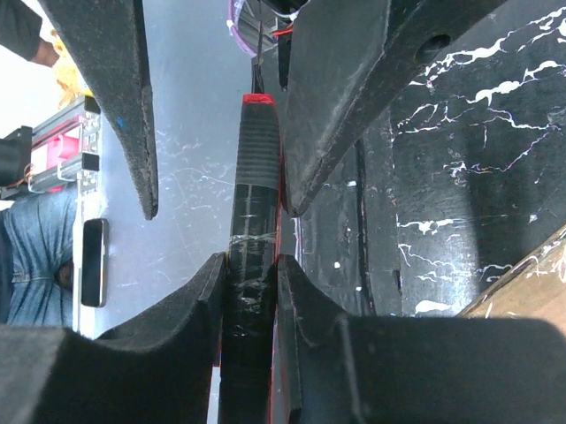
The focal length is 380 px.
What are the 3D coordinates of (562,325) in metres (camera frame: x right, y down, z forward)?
(0.145, 0.059, 0.200)

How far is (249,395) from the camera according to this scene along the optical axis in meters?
0.12

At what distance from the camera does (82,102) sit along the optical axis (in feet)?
2.27

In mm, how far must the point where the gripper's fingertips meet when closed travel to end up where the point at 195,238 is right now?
357

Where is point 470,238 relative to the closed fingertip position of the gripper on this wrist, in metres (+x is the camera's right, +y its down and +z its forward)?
(0.153, 0.000, 0.142)

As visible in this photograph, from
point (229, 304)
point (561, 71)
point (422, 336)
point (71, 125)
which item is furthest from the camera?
point (71, 125)

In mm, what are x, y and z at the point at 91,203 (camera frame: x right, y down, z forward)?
(-348, -15, 683)

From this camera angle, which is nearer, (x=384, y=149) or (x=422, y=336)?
(x=422, y=336)

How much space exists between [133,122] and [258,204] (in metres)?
0.06

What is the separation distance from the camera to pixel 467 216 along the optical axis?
29.3 cm

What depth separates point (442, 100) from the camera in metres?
0.31

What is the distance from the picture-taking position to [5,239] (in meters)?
0.91

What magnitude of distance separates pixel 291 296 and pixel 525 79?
0.899 ft

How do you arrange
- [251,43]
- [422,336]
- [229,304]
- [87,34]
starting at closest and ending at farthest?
[422,336], [87,34], [229,304], [251,43]

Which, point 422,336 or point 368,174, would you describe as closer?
point 422,336

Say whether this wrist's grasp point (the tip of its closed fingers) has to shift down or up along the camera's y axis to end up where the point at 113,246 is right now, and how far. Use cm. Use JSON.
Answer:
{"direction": "down", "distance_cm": 3.7}

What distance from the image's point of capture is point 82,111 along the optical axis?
2.307ft

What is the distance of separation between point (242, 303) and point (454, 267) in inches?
8.86

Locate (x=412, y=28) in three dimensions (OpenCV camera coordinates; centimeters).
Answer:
(2.8, -4.0, 8.5)

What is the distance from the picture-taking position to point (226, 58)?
0.48 meters

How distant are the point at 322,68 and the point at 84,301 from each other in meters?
0.66

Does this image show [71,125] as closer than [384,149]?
No

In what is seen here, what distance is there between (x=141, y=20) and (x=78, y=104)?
2.458 ft

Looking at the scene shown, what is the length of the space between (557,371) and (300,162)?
0.350ft

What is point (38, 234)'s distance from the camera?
86.6 cm

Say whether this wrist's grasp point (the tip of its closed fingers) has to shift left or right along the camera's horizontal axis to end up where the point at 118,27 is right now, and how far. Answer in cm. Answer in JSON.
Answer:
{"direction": "left", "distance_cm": 2.0}

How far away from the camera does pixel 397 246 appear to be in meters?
0.33
